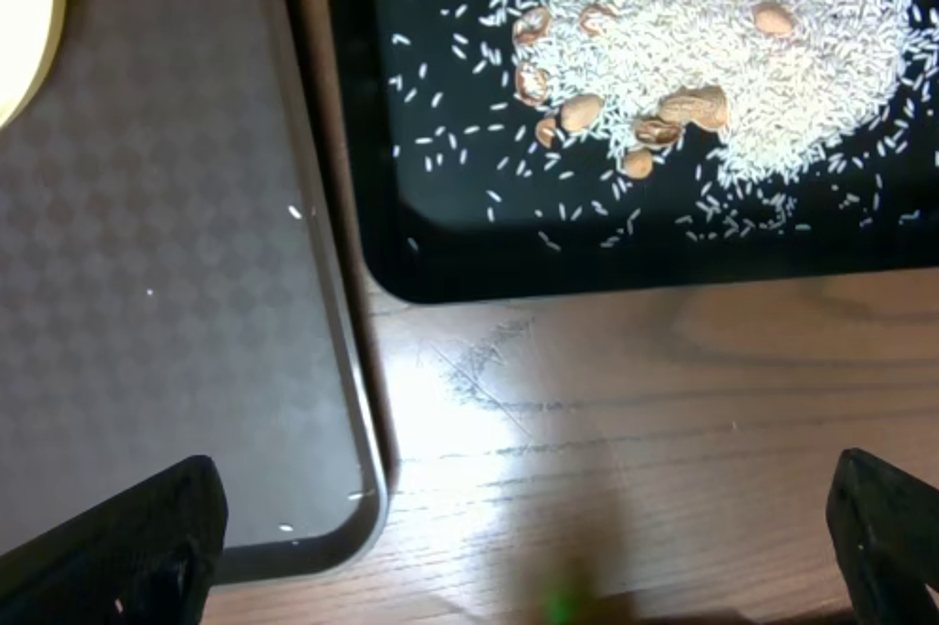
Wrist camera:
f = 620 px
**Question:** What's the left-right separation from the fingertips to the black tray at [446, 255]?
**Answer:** left by 3.2 centimetres

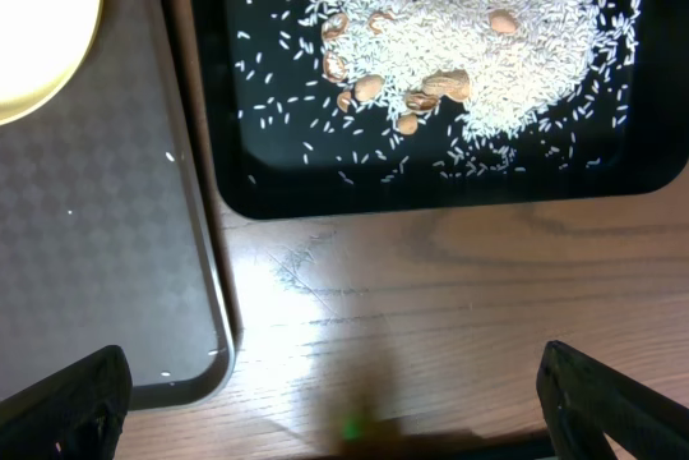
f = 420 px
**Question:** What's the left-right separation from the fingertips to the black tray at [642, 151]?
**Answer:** right by 20.3 centimetres

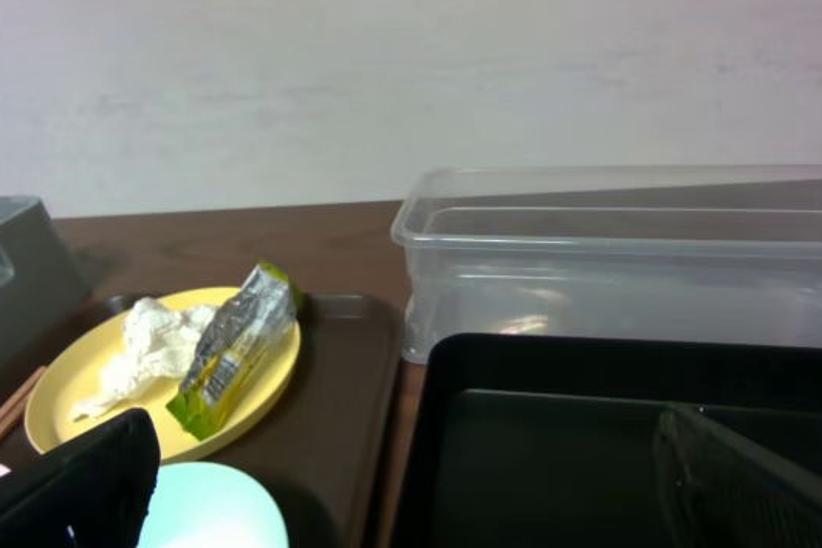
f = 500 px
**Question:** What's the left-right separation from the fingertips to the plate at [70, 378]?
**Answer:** left by 23.6 centimetres

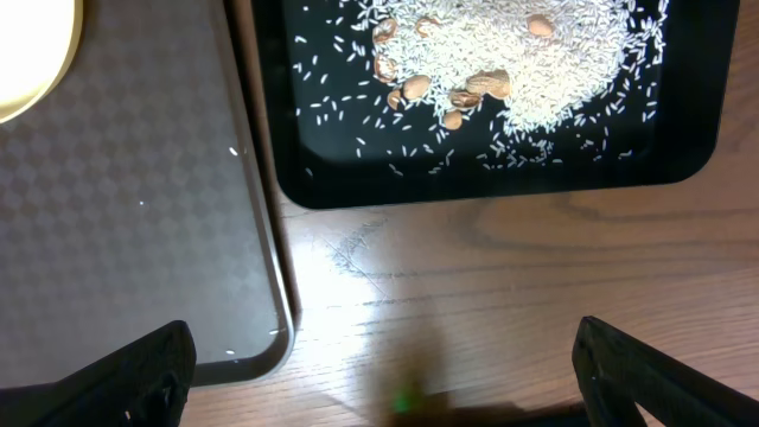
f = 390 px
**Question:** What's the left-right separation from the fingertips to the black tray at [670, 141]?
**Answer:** right by 20.3 centimetres

